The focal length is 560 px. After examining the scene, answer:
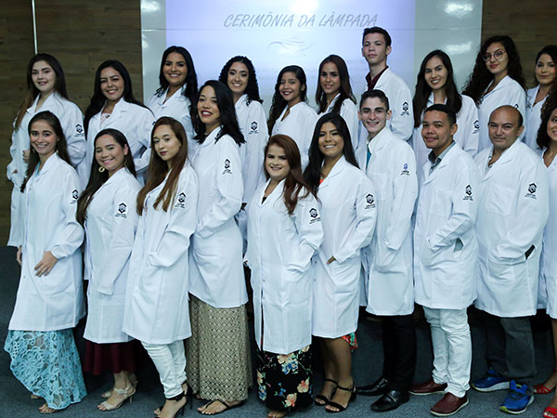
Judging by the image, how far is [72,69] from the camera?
518 centimetres

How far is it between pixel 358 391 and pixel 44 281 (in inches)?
69.2

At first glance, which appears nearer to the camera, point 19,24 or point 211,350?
point 211,350

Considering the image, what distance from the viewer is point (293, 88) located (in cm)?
337

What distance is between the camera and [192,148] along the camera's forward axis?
3355 millimetres

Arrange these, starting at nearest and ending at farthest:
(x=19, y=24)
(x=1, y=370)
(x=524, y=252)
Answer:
(x=524, y=252)
(x=1, y=370)
(x=19, y=24)

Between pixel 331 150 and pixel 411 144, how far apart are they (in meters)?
0.97

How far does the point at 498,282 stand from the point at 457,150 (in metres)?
0.69

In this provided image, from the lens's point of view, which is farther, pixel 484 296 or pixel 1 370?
pixel 1 370

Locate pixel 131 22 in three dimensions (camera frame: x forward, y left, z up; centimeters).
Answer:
(508, 132, 168)

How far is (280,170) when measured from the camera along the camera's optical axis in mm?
2700

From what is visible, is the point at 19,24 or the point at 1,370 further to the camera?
the point at 19,24

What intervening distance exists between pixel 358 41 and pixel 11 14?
318 cm

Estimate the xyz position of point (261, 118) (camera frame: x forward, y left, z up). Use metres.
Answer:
(3.40, 0.10, 0.55)

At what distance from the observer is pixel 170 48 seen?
3.35 meters

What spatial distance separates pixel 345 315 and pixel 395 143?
0.90m

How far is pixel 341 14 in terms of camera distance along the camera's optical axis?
193 inches

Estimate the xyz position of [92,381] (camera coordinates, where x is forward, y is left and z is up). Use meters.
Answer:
(3.27, 1.08, -1.00)

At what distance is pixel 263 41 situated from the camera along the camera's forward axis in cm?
497

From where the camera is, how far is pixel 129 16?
16.7 feet

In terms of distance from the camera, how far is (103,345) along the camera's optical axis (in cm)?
292

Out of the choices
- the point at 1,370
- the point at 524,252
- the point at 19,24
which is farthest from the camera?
the point at 19,24

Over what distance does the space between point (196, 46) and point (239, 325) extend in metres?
2.94
